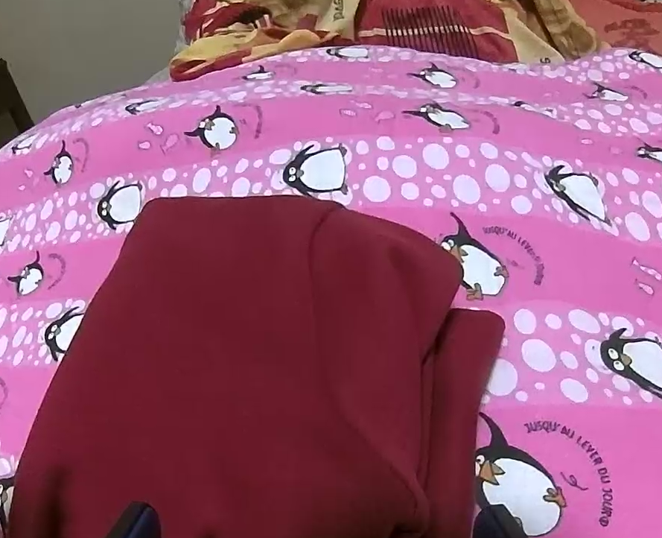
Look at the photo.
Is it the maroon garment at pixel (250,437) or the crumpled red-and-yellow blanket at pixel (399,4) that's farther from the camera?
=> The crumpled red-and-yellow blanket.
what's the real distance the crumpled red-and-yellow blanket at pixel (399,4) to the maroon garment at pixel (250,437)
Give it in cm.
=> Around 78 cm.
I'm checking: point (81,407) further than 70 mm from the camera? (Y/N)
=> Y.
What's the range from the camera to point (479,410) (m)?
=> Around 0.19 m.
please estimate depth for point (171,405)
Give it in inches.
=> Around 6 in.
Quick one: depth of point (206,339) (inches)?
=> Around 7 in.
